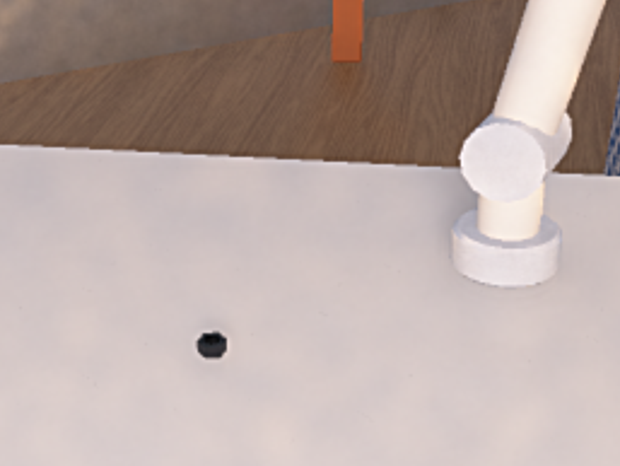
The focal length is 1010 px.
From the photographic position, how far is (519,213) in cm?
80.8

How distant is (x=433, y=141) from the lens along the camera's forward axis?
2.927 metres

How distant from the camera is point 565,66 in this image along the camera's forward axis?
747 mm

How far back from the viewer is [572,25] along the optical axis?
730 millimetres

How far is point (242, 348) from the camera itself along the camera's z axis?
74.6 cm

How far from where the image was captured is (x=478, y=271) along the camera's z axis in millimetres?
821
